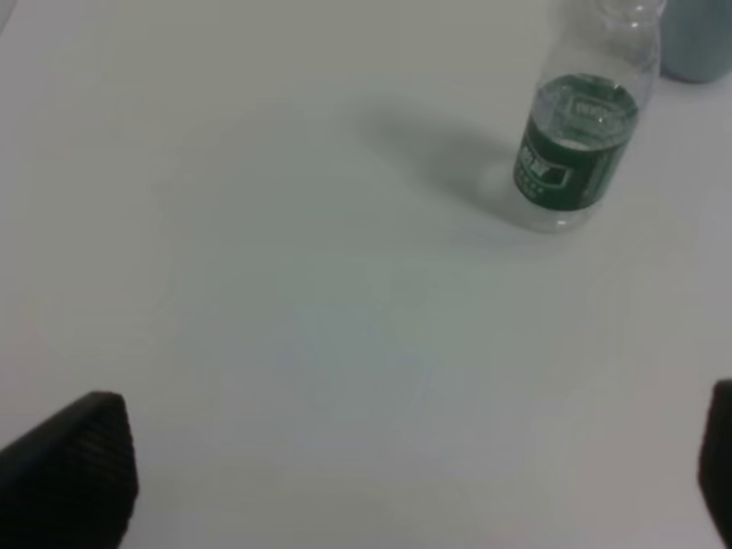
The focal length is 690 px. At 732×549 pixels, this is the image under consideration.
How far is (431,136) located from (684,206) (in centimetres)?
16.7

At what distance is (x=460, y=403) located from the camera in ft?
1.16

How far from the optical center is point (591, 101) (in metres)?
0.34

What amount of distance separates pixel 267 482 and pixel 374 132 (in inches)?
9.80

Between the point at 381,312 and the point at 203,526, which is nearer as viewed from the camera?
the point at 203,526

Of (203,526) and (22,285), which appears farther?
(22,285)

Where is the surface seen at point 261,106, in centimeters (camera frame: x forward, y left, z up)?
(48.3, 7.7, 11.9)

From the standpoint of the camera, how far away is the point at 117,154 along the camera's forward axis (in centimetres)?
44.9

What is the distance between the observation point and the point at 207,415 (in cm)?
34.1

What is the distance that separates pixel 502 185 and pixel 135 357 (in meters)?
0.24

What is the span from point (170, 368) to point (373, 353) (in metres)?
0.10

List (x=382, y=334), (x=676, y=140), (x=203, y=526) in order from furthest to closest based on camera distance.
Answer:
(x=676, y=140)
(x=382, y=334)
(x=203, y=526)

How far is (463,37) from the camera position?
0.54 meters

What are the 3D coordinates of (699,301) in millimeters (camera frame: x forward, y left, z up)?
(398, -186, -13)

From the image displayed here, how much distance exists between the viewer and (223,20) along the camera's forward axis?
0.54m

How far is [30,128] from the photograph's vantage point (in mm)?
461

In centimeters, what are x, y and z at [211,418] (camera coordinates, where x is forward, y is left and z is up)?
(34.1, 7.9, -6.8)

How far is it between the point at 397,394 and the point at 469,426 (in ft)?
0.13

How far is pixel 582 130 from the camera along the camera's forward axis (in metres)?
0.35

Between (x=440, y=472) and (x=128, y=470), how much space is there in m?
0.23

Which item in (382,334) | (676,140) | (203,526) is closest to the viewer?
(203,526)

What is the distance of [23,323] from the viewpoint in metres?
0.37

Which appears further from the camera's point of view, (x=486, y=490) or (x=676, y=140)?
(x=676, y=140)
